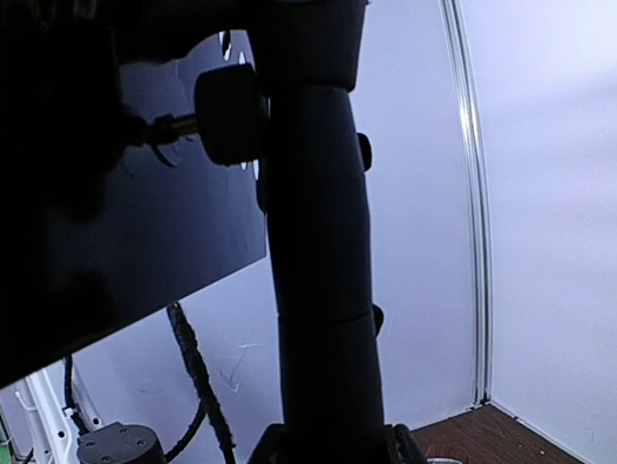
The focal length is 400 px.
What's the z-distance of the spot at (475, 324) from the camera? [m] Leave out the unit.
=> 0.769
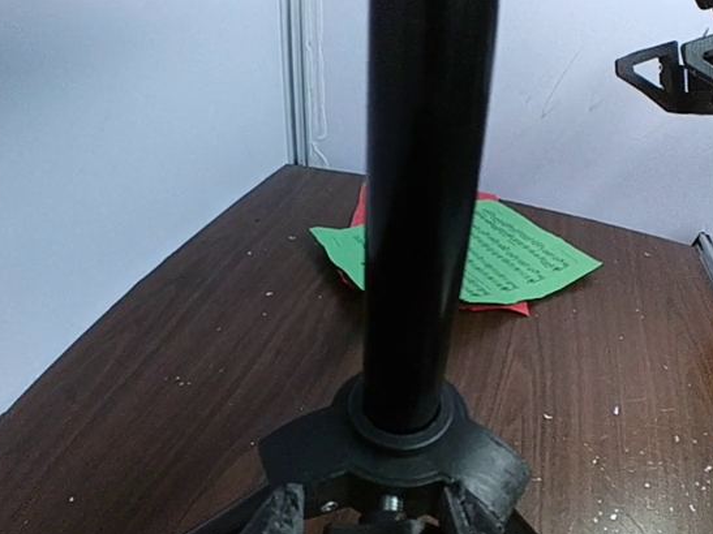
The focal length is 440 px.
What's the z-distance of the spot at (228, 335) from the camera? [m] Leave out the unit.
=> 0.405
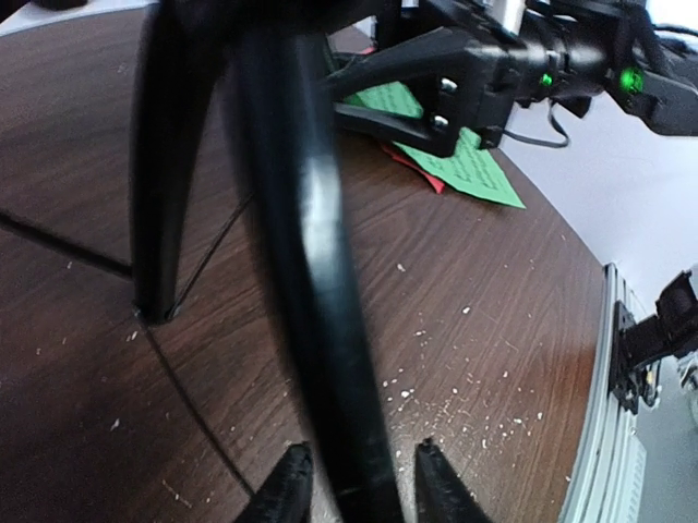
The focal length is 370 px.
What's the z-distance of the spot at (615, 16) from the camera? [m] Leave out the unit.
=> 0.148
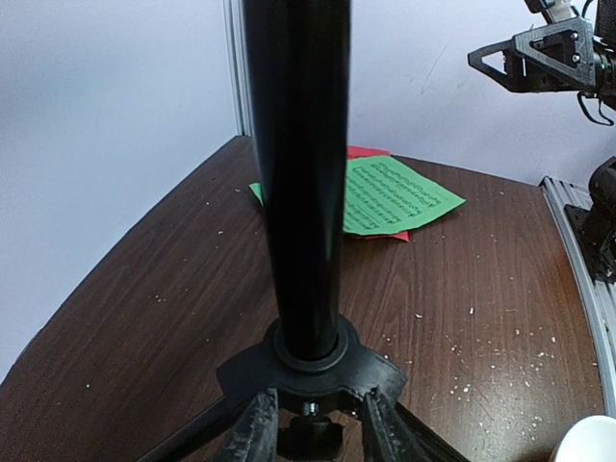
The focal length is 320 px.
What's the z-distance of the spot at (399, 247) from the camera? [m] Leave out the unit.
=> 0.434
